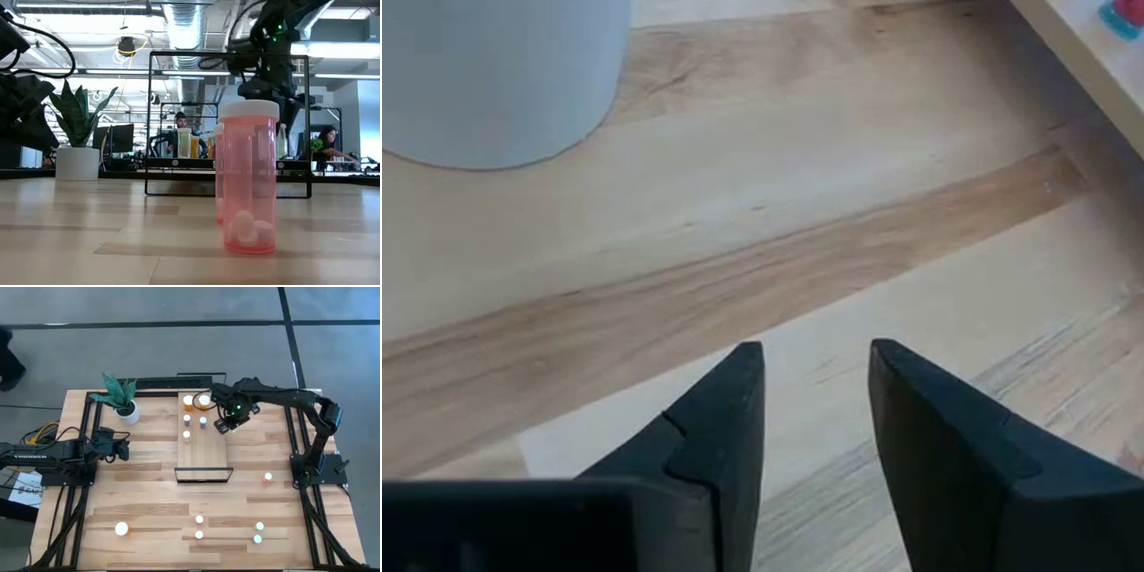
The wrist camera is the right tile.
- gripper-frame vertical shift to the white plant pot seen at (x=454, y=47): 58 mm up
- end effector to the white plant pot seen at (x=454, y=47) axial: 44 mm
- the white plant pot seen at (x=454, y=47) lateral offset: 81 mm to the left
